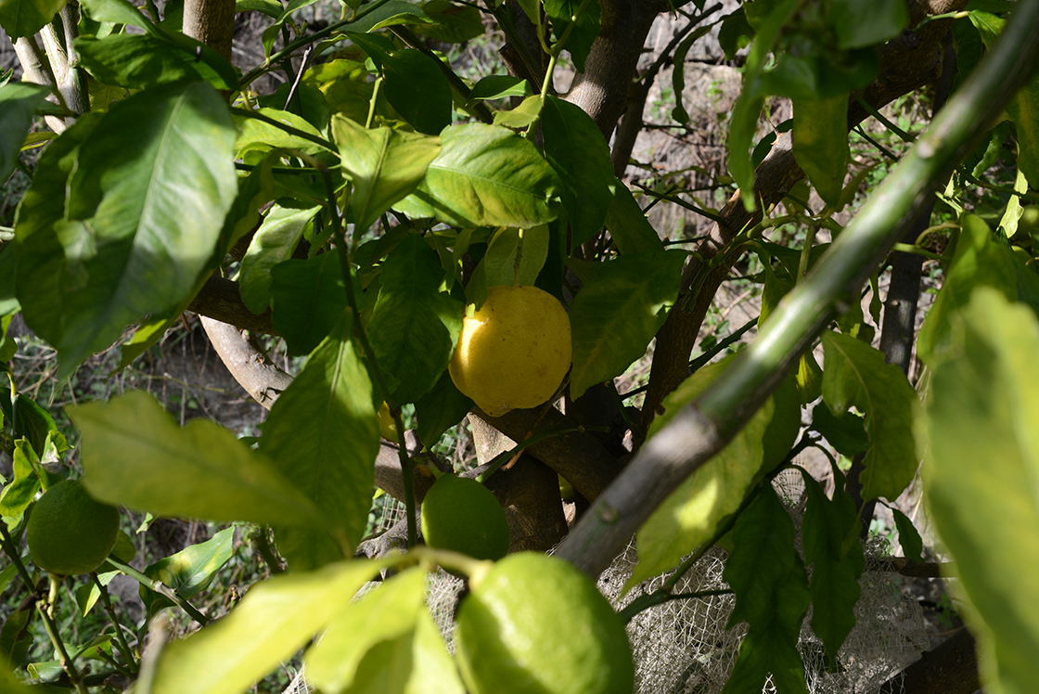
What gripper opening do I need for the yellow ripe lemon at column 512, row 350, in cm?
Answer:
6.4 cm
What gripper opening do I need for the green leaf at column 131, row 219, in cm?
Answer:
6.7 cm
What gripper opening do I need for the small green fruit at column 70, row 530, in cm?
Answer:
5.3 cm
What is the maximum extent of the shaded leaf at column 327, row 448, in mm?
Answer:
103 mm
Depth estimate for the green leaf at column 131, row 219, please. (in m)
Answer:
0.369 m
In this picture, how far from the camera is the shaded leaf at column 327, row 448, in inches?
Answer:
15.7 in
